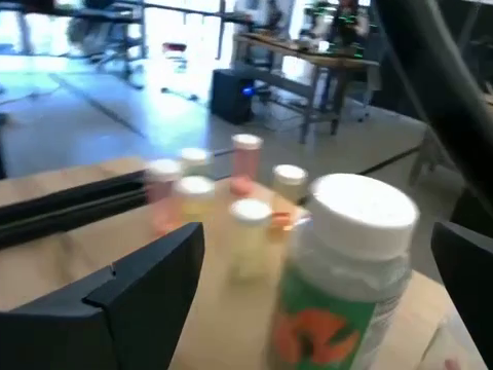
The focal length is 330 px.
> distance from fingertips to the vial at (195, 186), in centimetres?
Something like 16 centimetres.
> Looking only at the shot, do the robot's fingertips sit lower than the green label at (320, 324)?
No.
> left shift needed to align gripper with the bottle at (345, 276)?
no
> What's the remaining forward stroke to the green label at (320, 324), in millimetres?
22 millimetres in the pointing direction.
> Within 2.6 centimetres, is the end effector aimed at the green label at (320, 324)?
no
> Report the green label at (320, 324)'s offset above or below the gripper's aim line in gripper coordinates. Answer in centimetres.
It's 6 centimetres down in the gripper's frame.
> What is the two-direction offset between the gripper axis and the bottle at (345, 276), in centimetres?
Move 1 centimetre right and 3 centimetres down.
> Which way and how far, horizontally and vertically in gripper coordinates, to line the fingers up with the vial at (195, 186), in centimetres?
It's 8 centimetres left and 3 centimetres down in the gripper's frame.
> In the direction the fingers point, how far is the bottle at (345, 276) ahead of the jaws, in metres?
About 0.02 metres, forward only.
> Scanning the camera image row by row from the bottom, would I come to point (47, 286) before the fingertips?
Yes.
